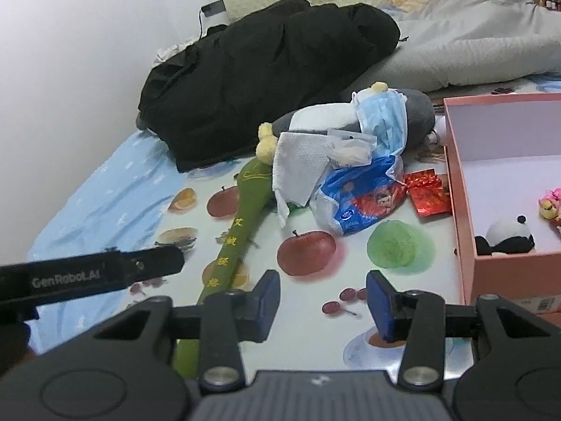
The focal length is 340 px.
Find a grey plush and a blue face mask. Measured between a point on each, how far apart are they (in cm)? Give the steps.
Grey plush: at (413, 108), depth ≈ 55.5 cm
Blue face mask: at (386, 122), depth ≈ 53.5 cm
Difference across the image ≈ 6.1 cm
Depth difference = 55.5 − 53.5 = 2.0 cm
Distance = √(difference across the image² + depth difference²) = √(6.1² + 2.0²) = 6.4 cm
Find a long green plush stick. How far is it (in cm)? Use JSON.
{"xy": [239, 234], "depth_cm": 48.7}
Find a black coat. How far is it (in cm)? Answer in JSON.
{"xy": [271, 64], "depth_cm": 72.5}
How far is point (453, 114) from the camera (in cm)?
50.4
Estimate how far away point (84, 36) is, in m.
1.251
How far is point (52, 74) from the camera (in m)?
1.084
